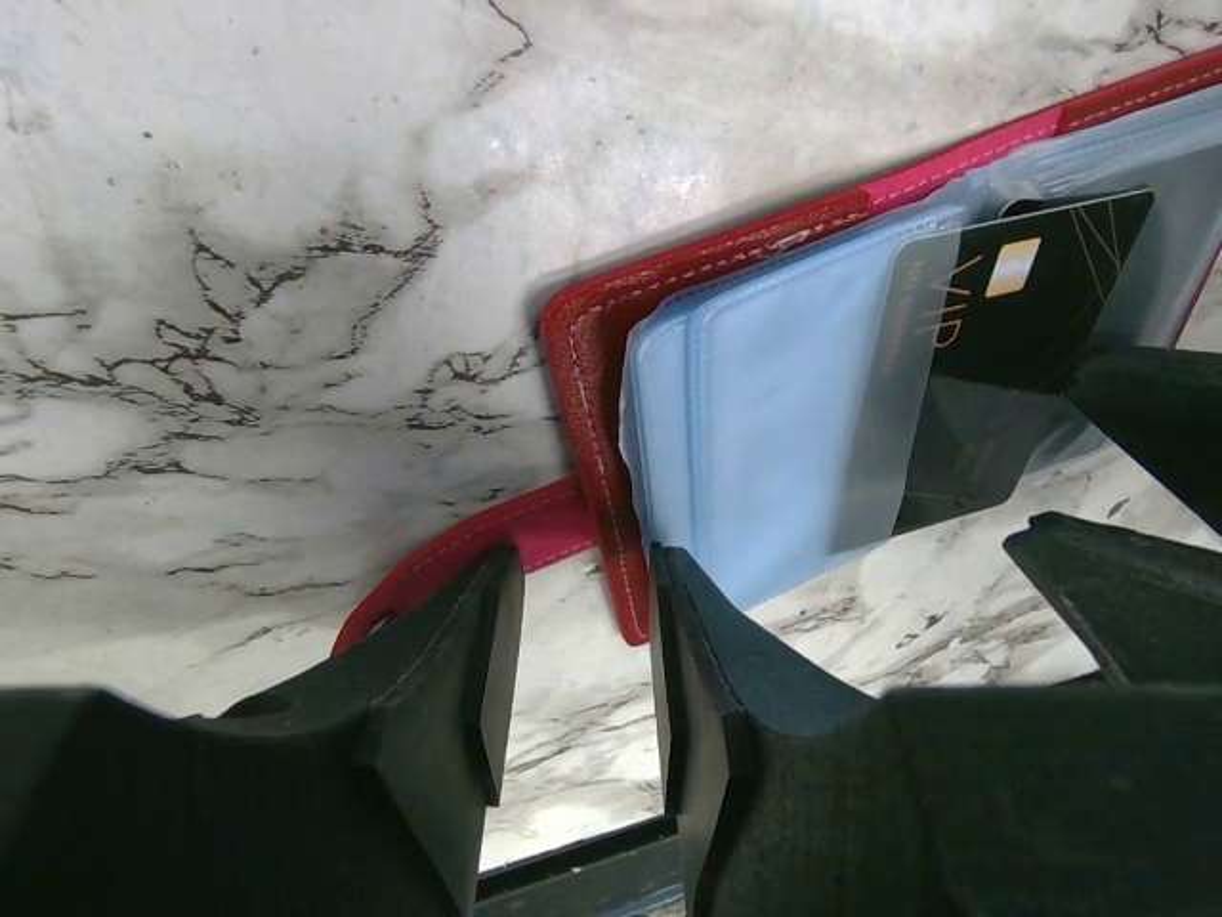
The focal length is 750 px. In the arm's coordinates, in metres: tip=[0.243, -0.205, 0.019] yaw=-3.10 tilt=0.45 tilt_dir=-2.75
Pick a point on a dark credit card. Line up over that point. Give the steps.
Dark credit card: pixel (1028, 285)
Where the gripper would land: (573, 544)
Gap right in the picture ≈ 0.089 m
Gap up in the picture ≈ 0.046 m
Picture right, in the arm's axes = (cos(yaw), sin(yaw)) = (cos(-3.10), sin(-3.10)) = (-0.999, -0.042)
Picture up, in the arm's axes = (-sin(yaw), cos(yaw)) = (0.042, -0.999)
Move = gap right × picture right + gap up × picture up = 0.089 × (-0.999, -0.042) + 0.046 × (0.042, -0.999) = (-0.087, -0.050) m
Goal = tip + move = (0.243, -0.205) + (-0.087, -0.050) = (0.156, -0.255) m
Distance to move = √((-0.087)² + (-0.050)²) = 0.100 m
Lined up before the move (within 0.02 m)? 0.100 ≥ 0.02, so no
